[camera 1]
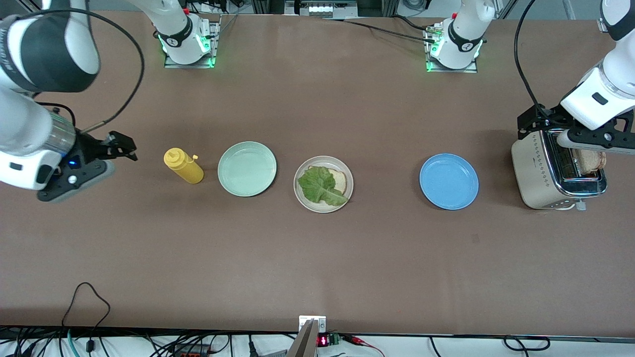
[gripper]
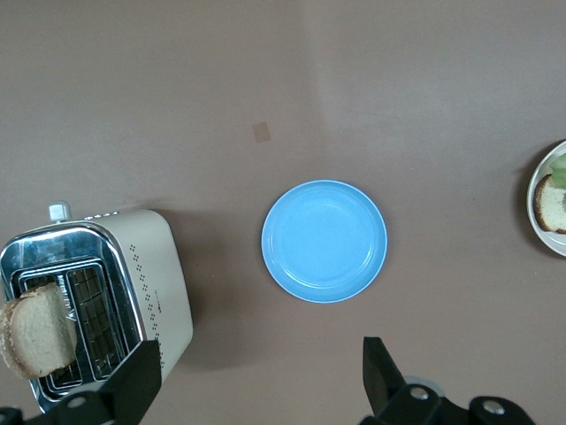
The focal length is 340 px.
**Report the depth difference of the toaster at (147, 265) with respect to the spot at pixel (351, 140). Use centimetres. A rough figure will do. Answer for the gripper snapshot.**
-10 cm

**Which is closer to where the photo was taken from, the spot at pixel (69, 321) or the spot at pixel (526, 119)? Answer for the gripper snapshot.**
the spot at pixel (69, 321)

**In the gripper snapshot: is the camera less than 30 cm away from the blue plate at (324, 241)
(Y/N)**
N

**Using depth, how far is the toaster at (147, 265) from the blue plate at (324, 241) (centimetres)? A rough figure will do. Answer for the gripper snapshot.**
27 cm

